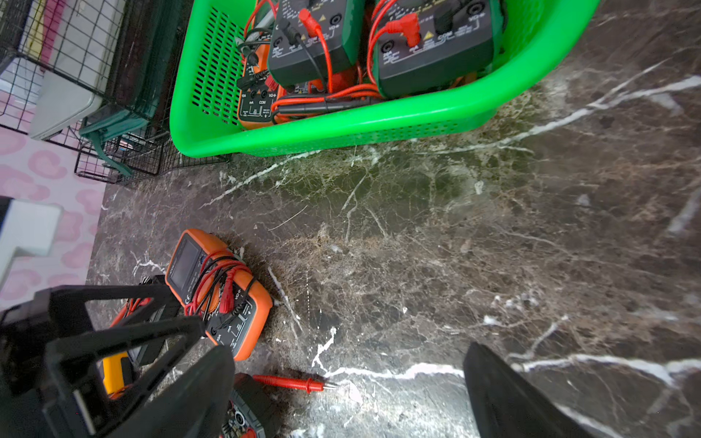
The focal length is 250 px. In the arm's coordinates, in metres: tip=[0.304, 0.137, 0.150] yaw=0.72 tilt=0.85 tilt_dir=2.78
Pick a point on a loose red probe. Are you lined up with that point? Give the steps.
Loose red probe: at (292, 382)
Going straight down, the gripper lands at: (424, 322)
Error right in the image ≈ -0.136 m
Error up in the image ≈ -0.063 m
Image right, in the arm's axes = (cos(yaw), sin(yaw)) = (cos(0.72), sin(0.72)) = (0.752, 0.659)
Image up, in the arm's axes = (-sin(yaw), cos(yaw)) = (-0.659, 0.752)
Move = error right × image right + error up × image up = -0.136 × (0.752, 0.659) + (-0.063) × (-0.659, 0.752) = (-0.061, -0.137) m
New position = tip + move = (0.304, 0.137) + (-0.061, -0.137) = (0.243, 0.000) m
Length of the move = √((-0.061)² + (-0.137)²) = 0.150 m
Lined up (within 0.02 m)? 0.150 ≥ 0.02, so no
